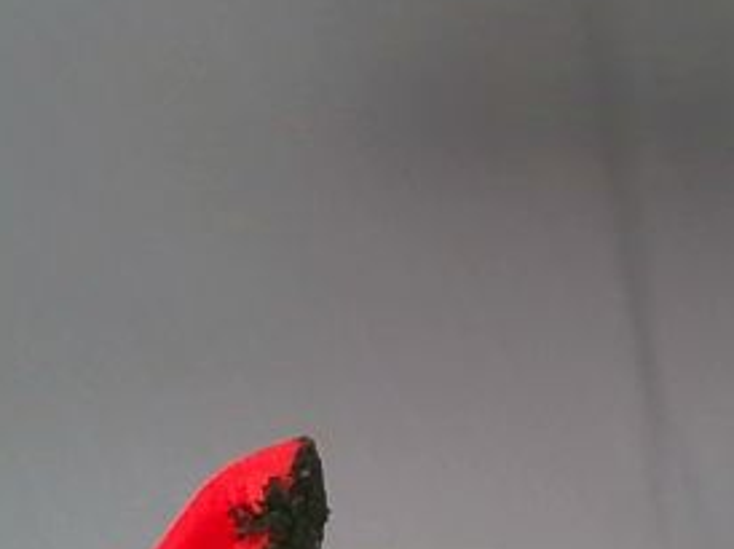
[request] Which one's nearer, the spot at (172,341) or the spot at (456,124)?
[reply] the spot at (456,124)
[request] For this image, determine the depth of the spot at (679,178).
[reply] That's 19.8 centimetres.
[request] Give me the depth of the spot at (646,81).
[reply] The spot at (646,81) sits about 18.8 centimetres away.
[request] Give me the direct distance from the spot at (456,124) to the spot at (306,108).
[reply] Roughly 2.8 centimetres in a straight line.
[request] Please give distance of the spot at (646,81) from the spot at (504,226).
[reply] It comes to 4.1 centimetres.
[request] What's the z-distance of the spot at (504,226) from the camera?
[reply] 20.9 centimetres, roughly.
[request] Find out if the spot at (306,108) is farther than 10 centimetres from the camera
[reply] yes
